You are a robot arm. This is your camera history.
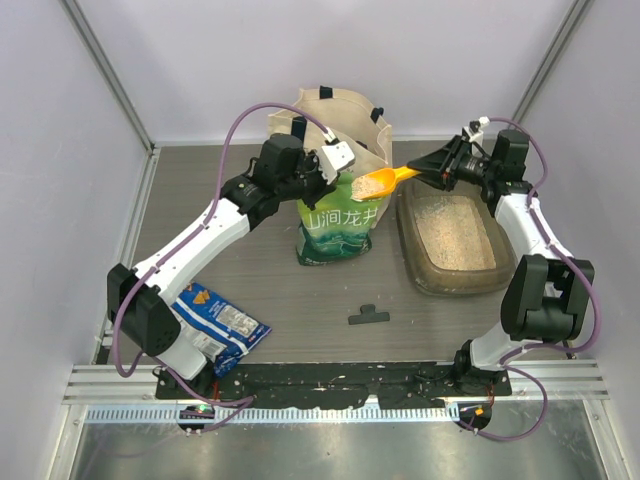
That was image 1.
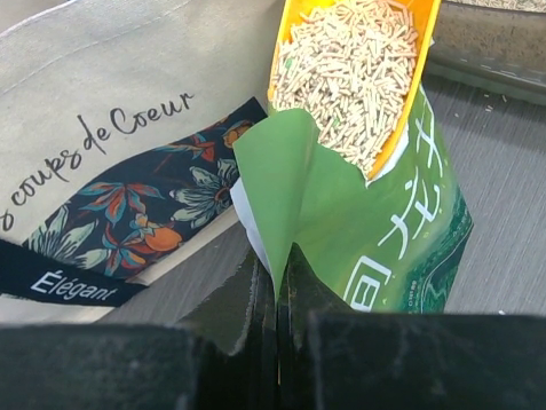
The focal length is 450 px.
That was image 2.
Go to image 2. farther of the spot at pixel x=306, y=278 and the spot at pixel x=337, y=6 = The spot at pixel x=337, y=6
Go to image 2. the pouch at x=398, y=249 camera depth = 21.9 centimetres
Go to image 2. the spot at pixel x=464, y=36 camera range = 32.0 centimetres
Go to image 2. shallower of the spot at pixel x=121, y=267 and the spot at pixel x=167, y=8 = The spot at pixel x=167, y=8
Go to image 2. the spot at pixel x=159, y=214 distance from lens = 34.9 centimetres
